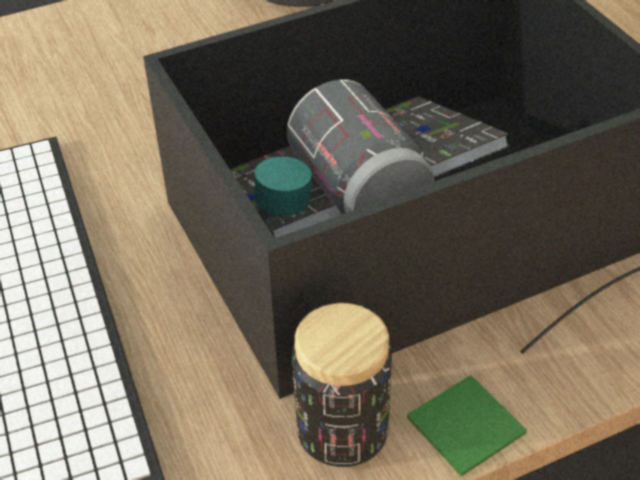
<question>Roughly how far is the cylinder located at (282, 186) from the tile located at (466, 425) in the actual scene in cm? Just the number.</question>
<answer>23.4</answer>
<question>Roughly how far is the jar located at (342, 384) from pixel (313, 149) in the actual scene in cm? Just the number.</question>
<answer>20.6</answer>
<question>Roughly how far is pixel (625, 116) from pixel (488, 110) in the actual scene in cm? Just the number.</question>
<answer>28.6</answer>
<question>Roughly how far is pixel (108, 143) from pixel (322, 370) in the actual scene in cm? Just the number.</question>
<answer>45.9</answer>
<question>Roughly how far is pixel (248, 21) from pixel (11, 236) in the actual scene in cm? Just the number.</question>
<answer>41.7</answer>
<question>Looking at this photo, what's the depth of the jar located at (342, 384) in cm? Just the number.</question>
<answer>71.8</answer>
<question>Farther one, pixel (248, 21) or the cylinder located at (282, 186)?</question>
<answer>pixel (248, 21)</answer>
